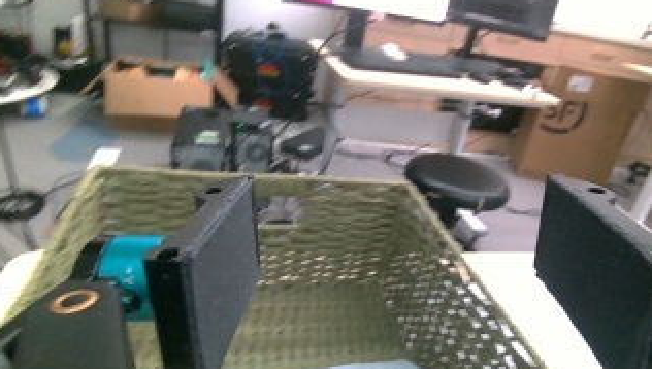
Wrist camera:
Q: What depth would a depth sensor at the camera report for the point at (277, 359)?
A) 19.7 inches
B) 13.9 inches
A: B
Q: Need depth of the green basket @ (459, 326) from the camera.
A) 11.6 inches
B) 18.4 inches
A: A
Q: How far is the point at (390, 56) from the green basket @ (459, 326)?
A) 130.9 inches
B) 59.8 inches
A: B
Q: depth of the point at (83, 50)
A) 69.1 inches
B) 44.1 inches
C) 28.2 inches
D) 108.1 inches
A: D
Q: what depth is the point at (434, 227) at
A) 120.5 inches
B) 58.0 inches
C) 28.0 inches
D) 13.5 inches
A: D
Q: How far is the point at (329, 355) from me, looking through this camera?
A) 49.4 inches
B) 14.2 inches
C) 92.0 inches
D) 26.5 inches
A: B
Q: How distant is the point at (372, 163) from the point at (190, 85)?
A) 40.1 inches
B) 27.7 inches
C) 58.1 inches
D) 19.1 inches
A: A
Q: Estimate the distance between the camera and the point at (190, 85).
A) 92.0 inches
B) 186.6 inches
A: A
